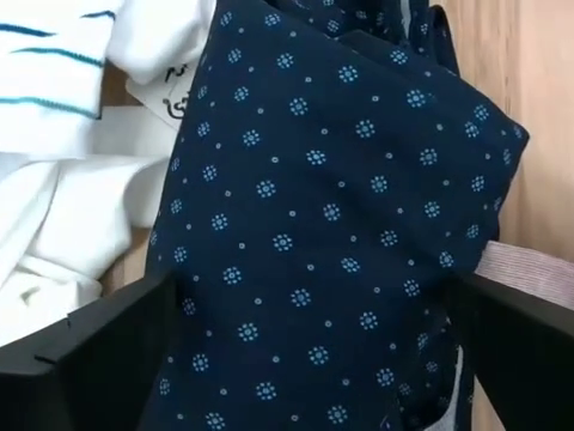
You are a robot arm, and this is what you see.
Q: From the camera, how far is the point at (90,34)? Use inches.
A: About 5.5in from the camera.
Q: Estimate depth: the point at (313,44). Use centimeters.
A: Estimated at 10.5cm.
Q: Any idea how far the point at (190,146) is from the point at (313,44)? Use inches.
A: They're about 1.8in apart.
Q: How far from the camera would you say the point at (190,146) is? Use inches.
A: Around 4.5in.
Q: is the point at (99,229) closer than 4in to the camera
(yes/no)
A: no
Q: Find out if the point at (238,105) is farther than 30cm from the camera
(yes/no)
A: no
